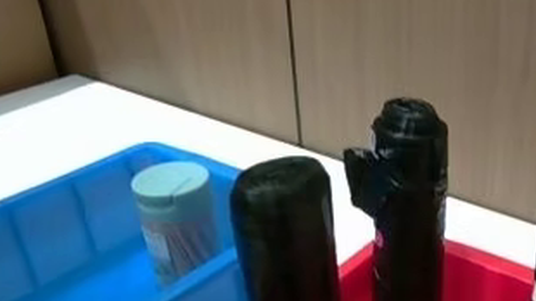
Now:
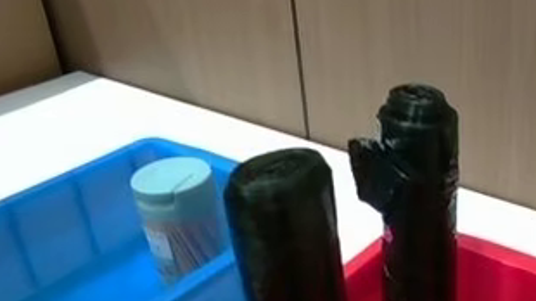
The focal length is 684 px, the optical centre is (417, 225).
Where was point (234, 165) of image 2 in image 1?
[233, 170]
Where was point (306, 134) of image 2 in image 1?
[299, 141]
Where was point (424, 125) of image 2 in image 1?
[416, 137]
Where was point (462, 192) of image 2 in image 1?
[450, 201]
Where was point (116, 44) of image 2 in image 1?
[113, 49]
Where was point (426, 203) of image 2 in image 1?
[416, 210]
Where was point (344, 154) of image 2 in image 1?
[340, 163]
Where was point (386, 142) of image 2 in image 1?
[380, 152]
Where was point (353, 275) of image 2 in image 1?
[346, 277]
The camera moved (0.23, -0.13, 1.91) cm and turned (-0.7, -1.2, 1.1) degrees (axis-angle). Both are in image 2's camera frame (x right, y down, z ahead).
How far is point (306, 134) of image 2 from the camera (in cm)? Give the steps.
Match in image 1: (299, 141)
Lens distortion: small
With the camera's turn undone = (299, 141) rotated by (0.7, 1.2, -1.1) degrees = (312, 135)
Parallax in x = 312 - 306 = 6 px, too small to triangulate
Depth by eye ~ 66.6 cm
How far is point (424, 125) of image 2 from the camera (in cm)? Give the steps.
Match in image 1: (416, 137)
Lens distortion: small
With the camera's turn undone = (416, 137) rotated by (0.7, 1.2, -1.1) degrees = (429, 128)
Parallax in x = 429 - 424 = 5 px, too small to triangulate
Depth by eye ~ 31.6 cm
